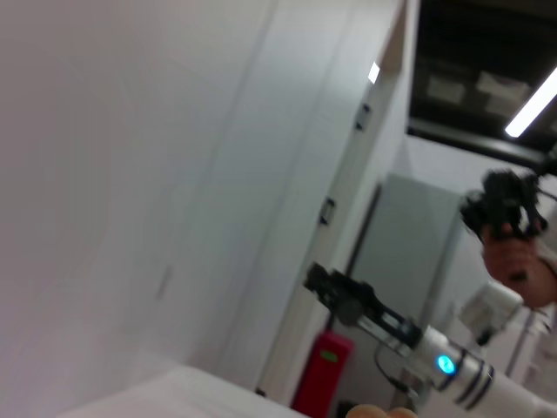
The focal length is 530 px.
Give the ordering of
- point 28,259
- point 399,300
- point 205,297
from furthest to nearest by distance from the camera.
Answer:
point 399,300 > point 205,297 > point 28,259

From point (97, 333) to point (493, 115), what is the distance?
9.610ft

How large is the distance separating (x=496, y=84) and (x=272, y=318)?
2.150m

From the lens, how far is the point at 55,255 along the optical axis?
41.5 centimetres

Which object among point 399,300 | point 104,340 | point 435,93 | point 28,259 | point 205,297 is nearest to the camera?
point 28,259

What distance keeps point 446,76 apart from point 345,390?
5.719 feet

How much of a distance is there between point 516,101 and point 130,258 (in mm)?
2803

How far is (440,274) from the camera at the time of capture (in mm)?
2341

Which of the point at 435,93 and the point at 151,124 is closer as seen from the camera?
the point at 151,124

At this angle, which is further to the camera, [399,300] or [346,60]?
[399,300]

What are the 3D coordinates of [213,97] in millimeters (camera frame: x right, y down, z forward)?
(-64, -123, 574)

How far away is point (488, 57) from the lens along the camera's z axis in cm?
268.2

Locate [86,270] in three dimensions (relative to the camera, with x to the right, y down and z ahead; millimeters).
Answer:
(-161, 51, 462)

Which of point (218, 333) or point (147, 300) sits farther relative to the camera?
point (218, 333)

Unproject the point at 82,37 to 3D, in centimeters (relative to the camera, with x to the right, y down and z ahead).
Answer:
(-12.7, -11.7, 35.8)

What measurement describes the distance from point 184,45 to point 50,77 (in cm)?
16.3

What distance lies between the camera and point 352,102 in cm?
122.2

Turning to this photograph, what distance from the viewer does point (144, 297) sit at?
0.589 meters

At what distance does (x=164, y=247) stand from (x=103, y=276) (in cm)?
10.8

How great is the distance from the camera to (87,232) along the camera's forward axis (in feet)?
1.451

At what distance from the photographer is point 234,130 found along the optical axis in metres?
0.657

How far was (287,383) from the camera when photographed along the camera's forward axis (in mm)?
1652

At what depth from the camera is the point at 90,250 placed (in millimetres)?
456
